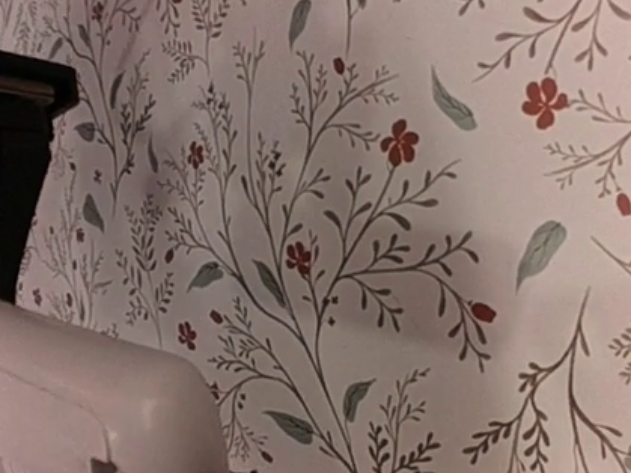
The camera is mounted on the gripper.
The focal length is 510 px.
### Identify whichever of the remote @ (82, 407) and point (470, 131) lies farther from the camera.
point (470, 131)

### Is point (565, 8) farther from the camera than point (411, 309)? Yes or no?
no

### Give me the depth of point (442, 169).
around 20.3 cm

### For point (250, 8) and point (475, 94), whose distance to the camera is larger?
point (250, 8)

